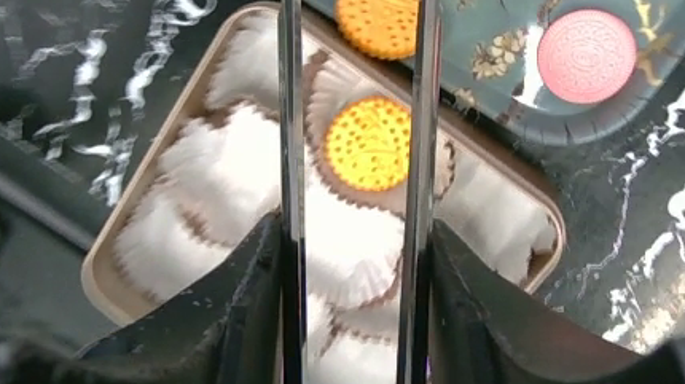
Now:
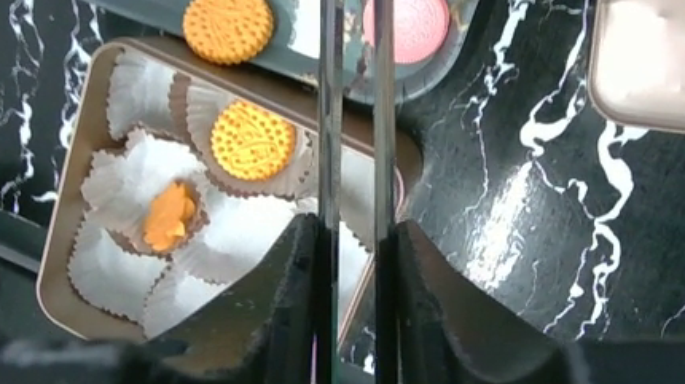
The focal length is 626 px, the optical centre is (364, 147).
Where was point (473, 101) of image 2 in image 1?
[629, 157]
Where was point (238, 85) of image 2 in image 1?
[398, 88]
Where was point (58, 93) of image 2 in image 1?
[137, 37]
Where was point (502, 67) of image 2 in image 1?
[671, 129]
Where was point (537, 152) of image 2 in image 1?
[682, 224]
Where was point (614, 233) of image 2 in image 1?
out of view
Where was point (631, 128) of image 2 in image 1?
out of view
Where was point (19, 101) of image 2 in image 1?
[85, 35]
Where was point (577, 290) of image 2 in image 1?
hidden
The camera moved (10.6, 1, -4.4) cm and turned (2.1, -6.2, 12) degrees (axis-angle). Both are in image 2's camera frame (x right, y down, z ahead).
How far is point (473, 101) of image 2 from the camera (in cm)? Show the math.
Same point in image 1: (629, 157)
Lens distortion: small
Without the rotation = (629, 157) rotated by (-2.1, 6.2, -12) degrees = (711, 115)
Shift in x = 711 − 473 = 238 px
Pixels from centre = 711 − 364 = 347 px
Depth = (focal length × move right − pixels from centre × move ahead) ÷ shift = (626 × 10.6 − 347 × (-4.4)) ÷ 238 = (6635.6 − (-1526.8)) ÷ 238 = 8162.4 ÷ 238 = 34.3 cm
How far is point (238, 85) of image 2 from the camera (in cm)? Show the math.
Same point in image 1: (398, 88)
Lens distortion: small
Without the rotation = (398, 88) rotated by (-2.1, 6.2, -12) degrees = (455, 97)
Shift in x = 455 − 238 = 217 px
Pixels from centre = 455 − 364 = 91 px
Depth = (focal length × move right − pixels from centre × move ahead) ÷ shift = (626 × 10.6 − 91 × (-4.4)) ÷ 217 = (6635.6 − (-400.4)) ÷ 217 = 7036 ÷ 217 = 32.4 cm
